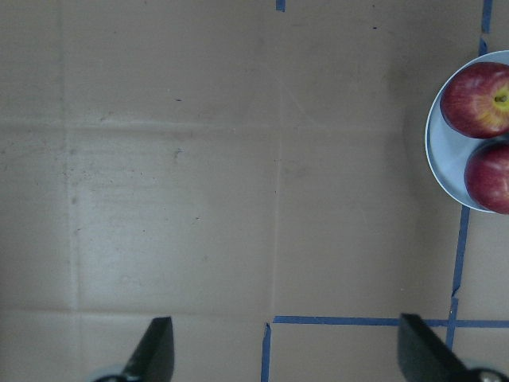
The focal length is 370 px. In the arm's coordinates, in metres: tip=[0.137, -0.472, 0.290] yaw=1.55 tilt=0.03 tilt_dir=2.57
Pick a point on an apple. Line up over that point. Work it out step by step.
Apple: at (474, 103)
Going straight down, the gripper lands at: (265, 220)
Offset right in the picture ≈ 0.205 m
Offset up in the picture ≈ 0.122 m
Picture right, in the arm's axes = (cos(yaw), sin(yaw)) = (cos(1.55), sin(1.55)) = (0.021, 1.000)
Picture up, in the arm's axes = (-sin(yaw), cos(yaw)) = (-1.000, 0.021)
Move = offset right · picture right + offset up · picture up = 0.205 · (0.021, 1.000) + 0.122 · (-1.000, 0.021) = (-0.118, 0.208) m
New position = tip + move = (0.137, -0.472) + (-0.118, 0.208) = (0.019, -0.264) m
Distance to move = √((-0.118)² + 0.208²) = 0.239 m
Lined up already (within 0.02 m)? 0.239 ≥ 0.02, so no
